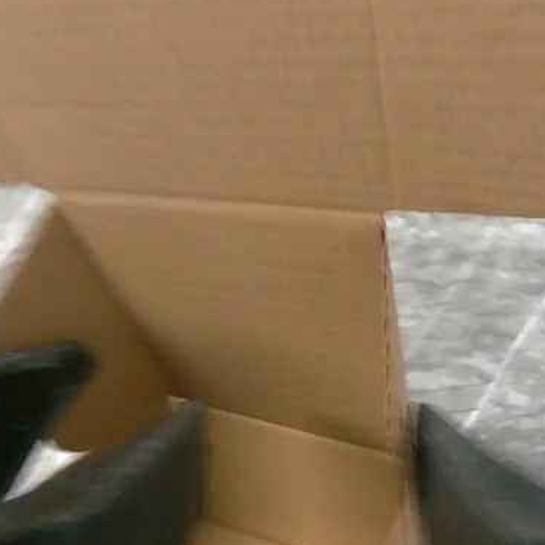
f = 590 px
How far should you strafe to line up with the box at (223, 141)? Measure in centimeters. left by 1.6 cm
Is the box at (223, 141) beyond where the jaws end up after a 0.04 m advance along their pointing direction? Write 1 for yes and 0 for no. 0
